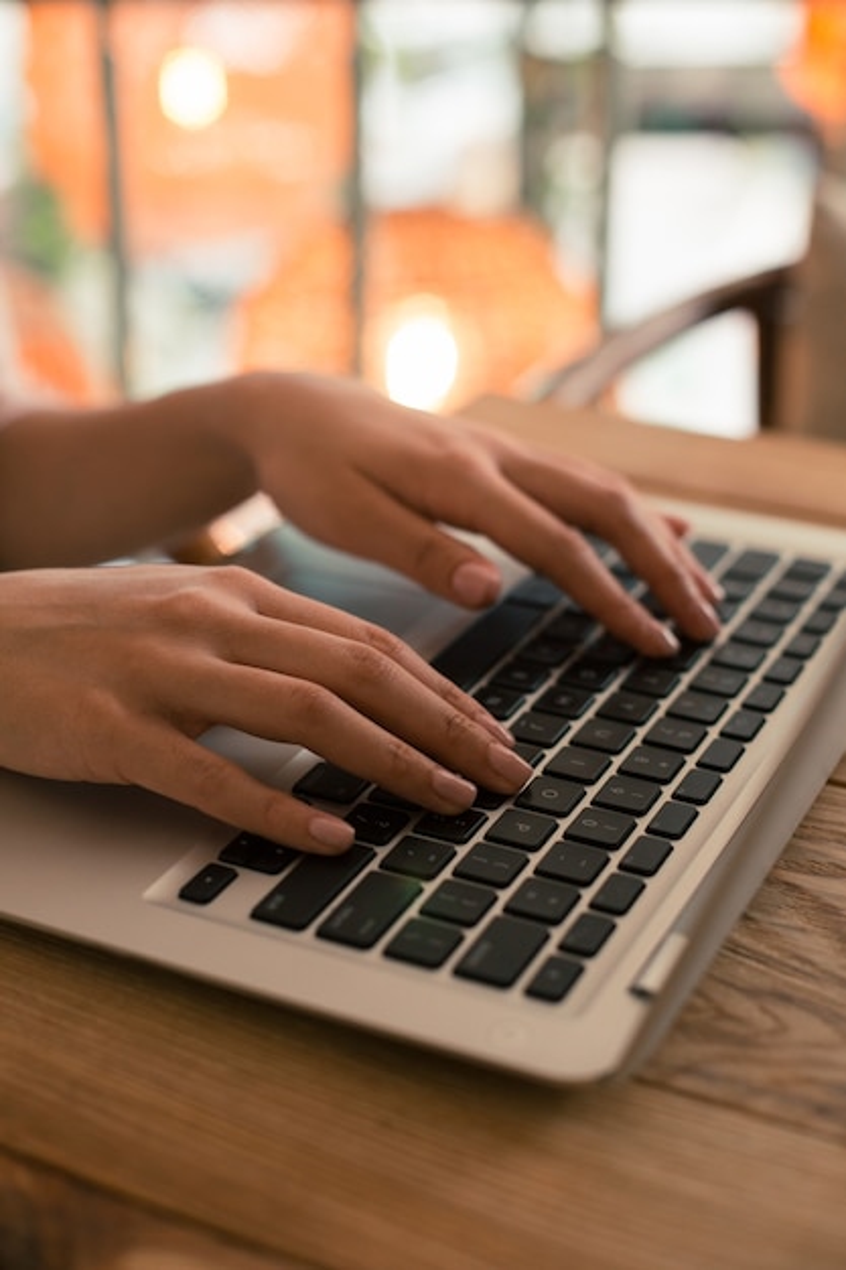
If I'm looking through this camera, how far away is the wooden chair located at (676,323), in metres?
around 2.85 metres
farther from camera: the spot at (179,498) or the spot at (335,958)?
the spot at (179,498)
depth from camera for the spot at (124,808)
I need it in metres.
around 1.65 metres
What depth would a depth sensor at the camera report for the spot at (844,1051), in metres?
around 1.49 metres
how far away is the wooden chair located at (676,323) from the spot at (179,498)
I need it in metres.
around 0.90 metres
